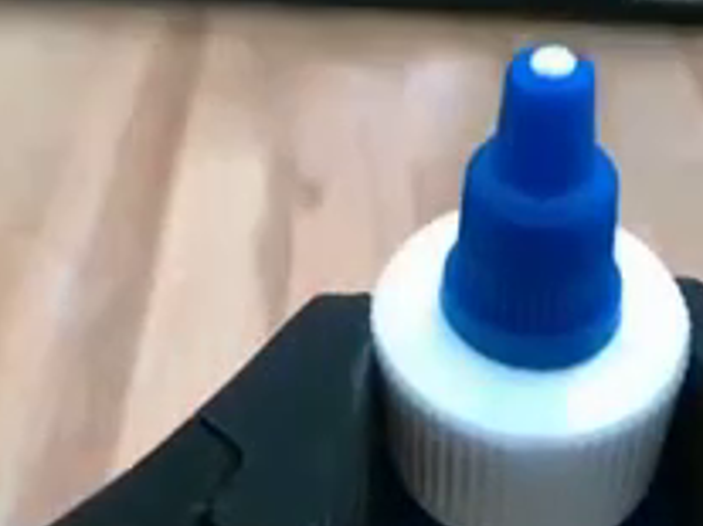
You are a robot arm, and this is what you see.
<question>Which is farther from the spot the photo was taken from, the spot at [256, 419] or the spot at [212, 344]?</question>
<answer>spot at [212, 344]</answer>
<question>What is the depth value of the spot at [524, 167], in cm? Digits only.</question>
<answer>8</answer>
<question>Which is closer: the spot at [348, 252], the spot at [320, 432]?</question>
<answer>spot at [320, 432]</answer>
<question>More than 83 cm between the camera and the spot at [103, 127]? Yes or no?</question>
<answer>no</answer>
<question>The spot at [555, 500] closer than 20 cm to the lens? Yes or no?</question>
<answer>yes</answer>
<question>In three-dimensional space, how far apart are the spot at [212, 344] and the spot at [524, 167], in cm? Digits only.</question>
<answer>30</answer>
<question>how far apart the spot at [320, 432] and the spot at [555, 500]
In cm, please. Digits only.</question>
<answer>2</answer>
